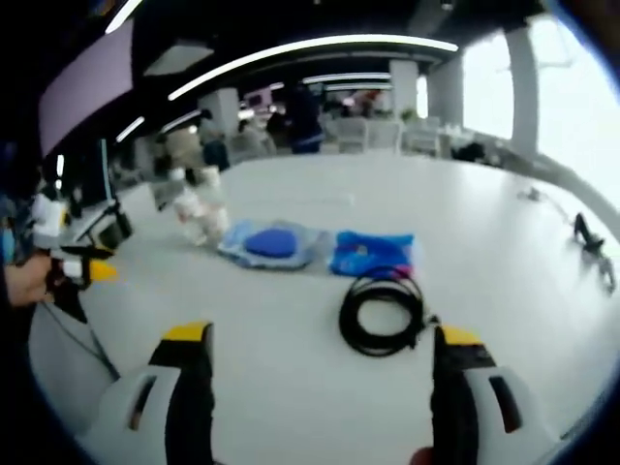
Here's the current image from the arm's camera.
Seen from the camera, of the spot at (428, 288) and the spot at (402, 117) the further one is the spot at (402, 117).
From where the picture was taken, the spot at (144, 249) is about 437 mm away.
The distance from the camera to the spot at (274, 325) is 246 mm.
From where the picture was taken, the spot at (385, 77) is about 3988 mm away.
